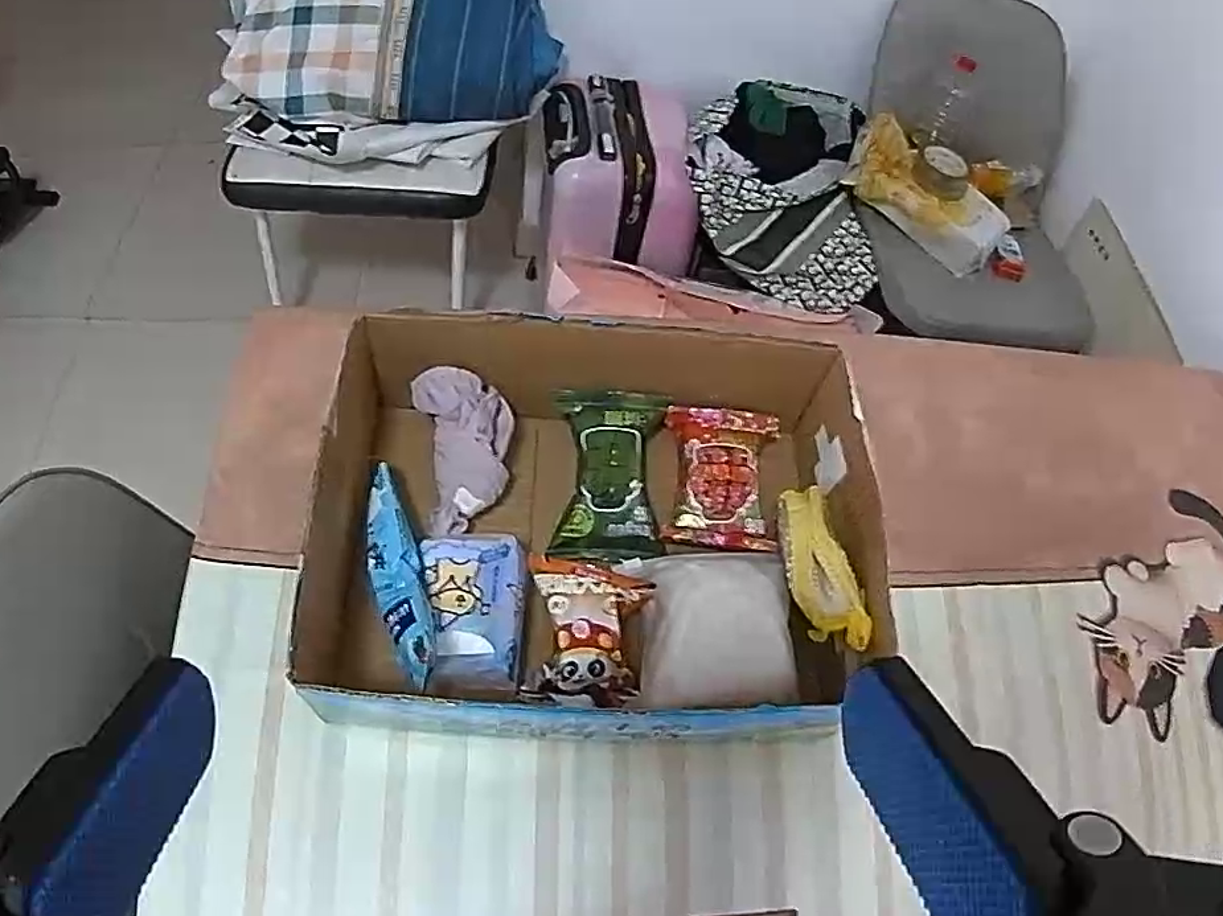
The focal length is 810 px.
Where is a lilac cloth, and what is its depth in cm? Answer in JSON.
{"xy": [470, 435], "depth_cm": 54.1}
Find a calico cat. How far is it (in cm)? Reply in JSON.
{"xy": [1182, 603], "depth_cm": 54.4}
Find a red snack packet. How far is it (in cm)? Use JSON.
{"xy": [719, 442], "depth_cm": 56.2}
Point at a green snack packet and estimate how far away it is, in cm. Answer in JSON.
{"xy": [610, 520], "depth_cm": 53.8}
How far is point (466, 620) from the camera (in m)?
0.490
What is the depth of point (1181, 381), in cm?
68.2
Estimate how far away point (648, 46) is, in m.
1.248
